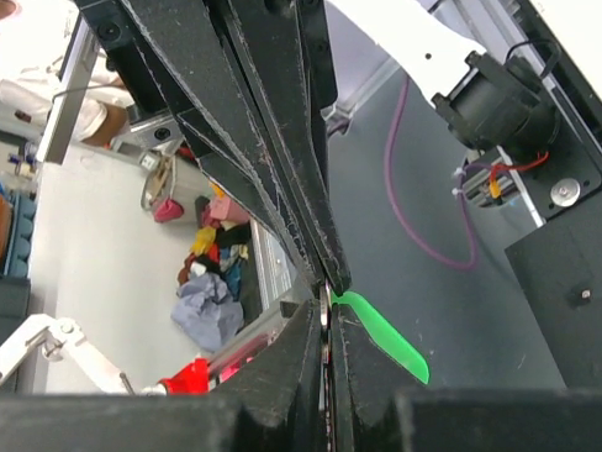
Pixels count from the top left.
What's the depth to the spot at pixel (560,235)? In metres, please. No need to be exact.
0.47

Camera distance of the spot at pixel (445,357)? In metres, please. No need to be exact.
0.55

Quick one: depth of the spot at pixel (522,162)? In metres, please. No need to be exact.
0.51

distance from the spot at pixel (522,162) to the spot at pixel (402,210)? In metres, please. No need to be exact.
0.18

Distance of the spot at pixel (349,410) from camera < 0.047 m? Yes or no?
No.

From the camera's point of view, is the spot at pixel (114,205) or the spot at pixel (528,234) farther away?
spot at pixel (114,205)

